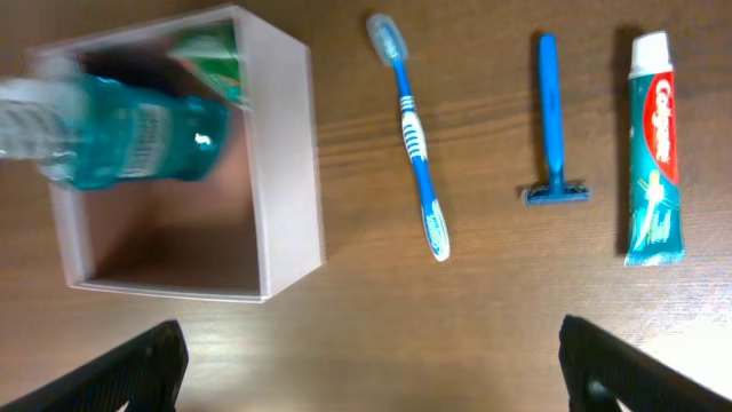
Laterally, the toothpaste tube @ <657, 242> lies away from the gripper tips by 19.3 cm to the right.
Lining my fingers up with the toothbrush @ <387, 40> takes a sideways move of 1.6 cm to the right.
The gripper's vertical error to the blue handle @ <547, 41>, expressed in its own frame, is 6.8 cm up.
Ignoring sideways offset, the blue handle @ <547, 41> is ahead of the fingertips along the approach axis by 19.8 cm.
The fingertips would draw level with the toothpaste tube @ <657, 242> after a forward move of 14.0 cm.
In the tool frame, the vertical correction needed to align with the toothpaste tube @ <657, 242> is 5.2 cm down.
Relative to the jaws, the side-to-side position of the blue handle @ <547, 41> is 12.2 cm to the right.
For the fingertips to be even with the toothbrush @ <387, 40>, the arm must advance 22.4 cm.
